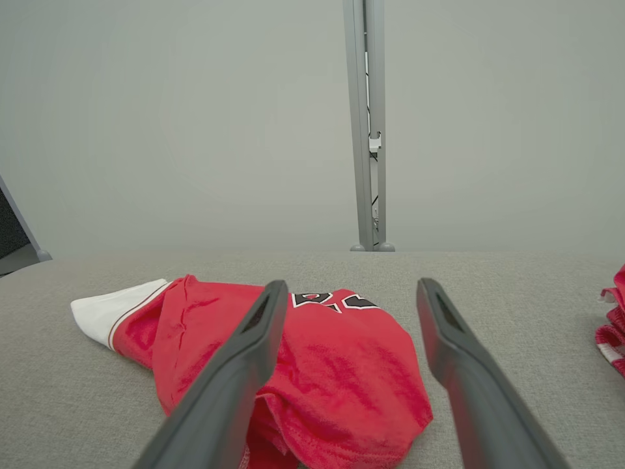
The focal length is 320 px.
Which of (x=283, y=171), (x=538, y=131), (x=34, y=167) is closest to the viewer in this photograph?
(x=538, y=131)

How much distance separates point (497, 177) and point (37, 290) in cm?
84.9

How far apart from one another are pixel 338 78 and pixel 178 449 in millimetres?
712

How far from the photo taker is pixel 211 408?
64mm

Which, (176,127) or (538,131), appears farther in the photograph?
(176,127)

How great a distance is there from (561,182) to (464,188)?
0.198m

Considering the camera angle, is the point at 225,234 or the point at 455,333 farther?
the point at 225,234

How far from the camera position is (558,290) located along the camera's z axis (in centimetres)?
34.0

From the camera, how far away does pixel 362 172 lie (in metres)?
0.735

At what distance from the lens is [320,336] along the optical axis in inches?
8.54

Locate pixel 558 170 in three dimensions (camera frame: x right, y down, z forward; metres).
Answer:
(0.511, -0.135, 0.628)

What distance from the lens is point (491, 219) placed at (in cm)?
70.3

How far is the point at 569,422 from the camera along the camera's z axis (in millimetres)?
200

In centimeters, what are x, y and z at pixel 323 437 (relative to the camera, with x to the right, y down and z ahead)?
(0.6, 11.6, 17.6)

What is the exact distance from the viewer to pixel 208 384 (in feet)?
0.227

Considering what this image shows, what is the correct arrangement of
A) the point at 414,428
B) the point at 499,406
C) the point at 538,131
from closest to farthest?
the point at 499,406
the point at 414,428
the point at 538,131

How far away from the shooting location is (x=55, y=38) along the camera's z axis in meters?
0.778

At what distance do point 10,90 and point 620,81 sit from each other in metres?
1.336

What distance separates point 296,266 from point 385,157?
375mm

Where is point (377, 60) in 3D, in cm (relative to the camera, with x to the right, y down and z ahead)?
(12.7, -33.9, 64.6)

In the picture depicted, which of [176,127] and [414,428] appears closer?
[414,428]

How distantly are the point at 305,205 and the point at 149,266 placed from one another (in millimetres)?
373

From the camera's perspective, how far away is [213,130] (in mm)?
778
